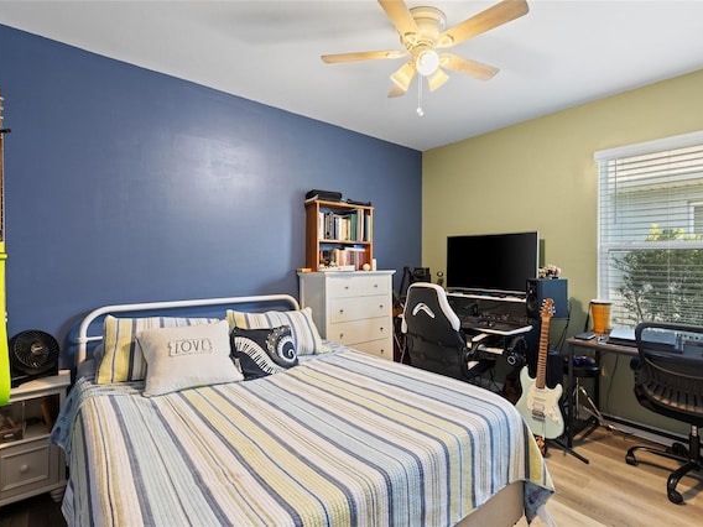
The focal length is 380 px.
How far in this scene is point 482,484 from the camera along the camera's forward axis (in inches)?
58.0

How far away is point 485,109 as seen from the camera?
317 cm

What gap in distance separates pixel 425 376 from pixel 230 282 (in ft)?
5.67

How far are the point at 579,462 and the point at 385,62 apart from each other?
9.50 ft

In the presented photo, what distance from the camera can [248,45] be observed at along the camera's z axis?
2319 mm

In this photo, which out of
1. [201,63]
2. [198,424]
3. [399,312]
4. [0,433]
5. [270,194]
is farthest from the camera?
[399,312]

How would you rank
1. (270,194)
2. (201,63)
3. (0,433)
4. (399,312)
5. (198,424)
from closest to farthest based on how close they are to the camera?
(198,424), (0,433), (201,63), (270,194), (399,312)

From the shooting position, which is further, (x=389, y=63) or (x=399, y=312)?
(x=399, y=312)

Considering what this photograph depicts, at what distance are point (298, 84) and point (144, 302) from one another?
190cm

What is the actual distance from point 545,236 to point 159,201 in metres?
3.15

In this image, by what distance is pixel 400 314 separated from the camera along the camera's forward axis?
12.6 ft

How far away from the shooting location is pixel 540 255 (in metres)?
3.38

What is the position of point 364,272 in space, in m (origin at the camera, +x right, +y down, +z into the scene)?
(0.12, 0.08, 3.32)

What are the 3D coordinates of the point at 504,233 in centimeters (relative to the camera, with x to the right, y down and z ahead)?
(145, -29, 352)

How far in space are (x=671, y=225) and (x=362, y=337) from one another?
250 centimetres

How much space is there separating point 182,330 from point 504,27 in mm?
2469

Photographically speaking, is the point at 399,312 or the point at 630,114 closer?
the point at 630,114

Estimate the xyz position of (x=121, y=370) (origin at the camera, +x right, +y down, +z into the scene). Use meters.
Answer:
(-1.26, 0.59, 2.14)

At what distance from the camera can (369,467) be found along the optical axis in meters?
1.21

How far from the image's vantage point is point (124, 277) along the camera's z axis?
2.58 meters

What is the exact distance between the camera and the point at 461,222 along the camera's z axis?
3.98 m

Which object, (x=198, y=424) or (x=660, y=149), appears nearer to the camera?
(x=198, y=424)

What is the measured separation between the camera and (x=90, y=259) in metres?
2.47
